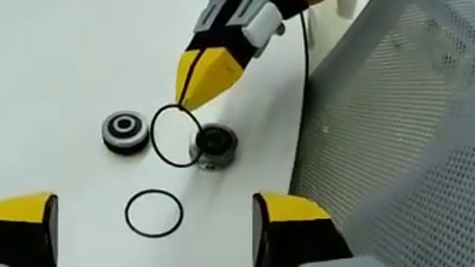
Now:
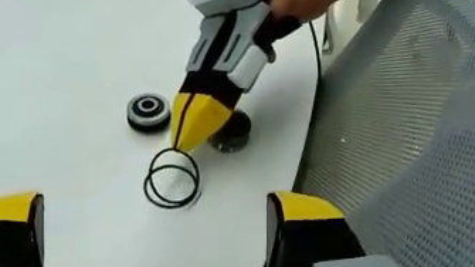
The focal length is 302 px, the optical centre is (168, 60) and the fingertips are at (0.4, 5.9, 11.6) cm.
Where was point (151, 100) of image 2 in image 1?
[127, 118]
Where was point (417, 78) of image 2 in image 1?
[412, 81]
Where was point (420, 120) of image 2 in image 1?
[415, 125]
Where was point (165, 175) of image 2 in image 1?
[148, 199]
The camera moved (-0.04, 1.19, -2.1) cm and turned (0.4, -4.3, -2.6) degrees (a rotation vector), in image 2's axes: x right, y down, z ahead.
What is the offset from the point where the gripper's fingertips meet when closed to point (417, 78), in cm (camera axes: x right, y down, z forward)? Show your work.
Same point in image 1: (412, 81)
Lens distortion: too large to triangulate
Depth ~ 19.1 cm
Right of the camera ~ 21.2 cm
Down from the camera ~ 1.6 cm
Offset = (right, down, depth) - fingertips = (21.2, 1.6, 19.1) - (0.4, 5.9, 11.6) = (20.8, -4.3, 7.5) cm
Between the fingers? no
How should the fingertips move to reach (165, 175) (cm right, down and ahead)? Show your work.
Same point in image 1: (148, 199)
Lens distortion: too large to triangulate
Depth ~ 24.4 cm
Right of the camera ~ -0.3 cm
Down from the camera ~ 9.8 cm
Offset = (right, down, depth) - fingertips = (-0.3, 9.8, 24.4) - (0.4, 5.9, 11.6) = (-0.7, 3.9, 12.8) cm
Between the fingers? no
